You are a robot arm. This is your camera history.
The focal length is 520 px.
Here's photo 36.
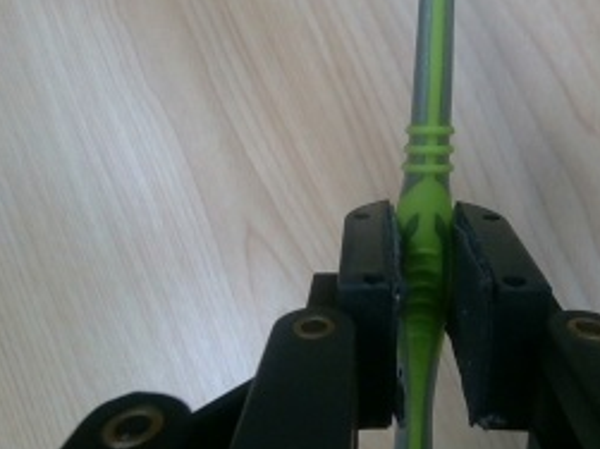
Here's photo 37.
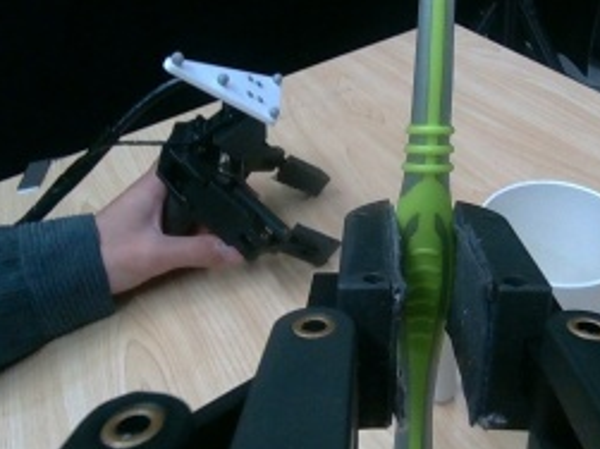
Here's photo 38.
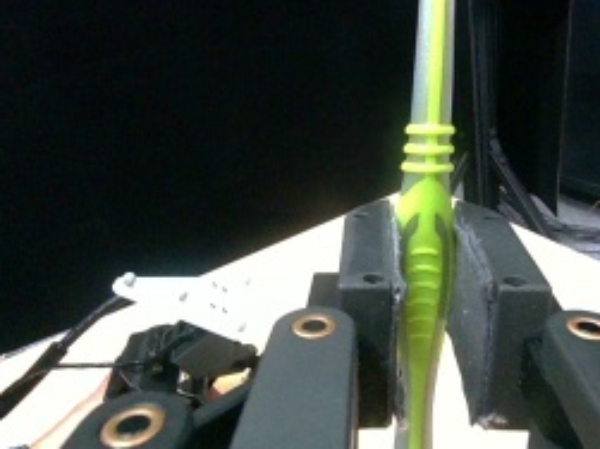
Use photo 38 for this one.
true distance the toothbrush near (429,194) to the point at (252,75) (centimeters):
122.1
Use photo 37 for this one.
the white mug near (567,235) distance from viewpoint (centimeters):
27.6
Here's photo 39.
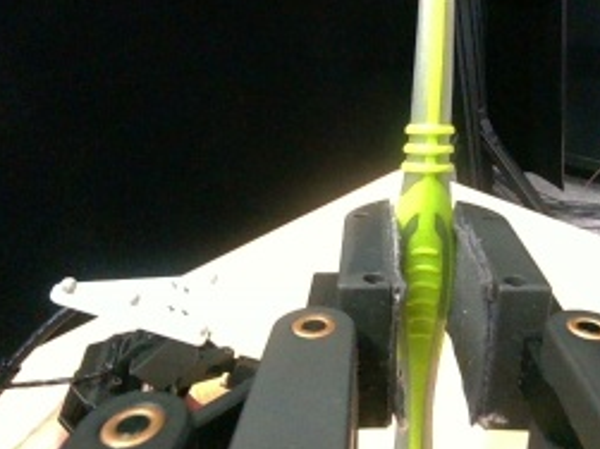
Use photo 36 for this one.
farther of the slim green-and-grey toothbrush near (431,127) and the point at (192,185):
point at (192,185)
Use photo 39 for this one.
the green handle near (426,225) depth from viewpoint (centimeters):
9.4
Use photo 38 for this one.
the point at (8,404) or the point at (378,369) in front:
point at (378,369)
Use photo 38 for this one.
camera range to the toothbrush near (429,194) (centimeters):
9.4
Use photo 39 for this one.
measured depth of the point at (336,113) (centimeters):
140.9
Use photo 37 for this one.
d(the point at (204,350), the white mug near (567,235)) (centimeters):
23.9
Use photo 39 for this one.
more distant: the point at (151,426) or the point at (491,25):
point at (491,25)
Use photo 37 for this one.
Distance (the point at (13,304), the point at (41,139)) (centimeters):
100.1
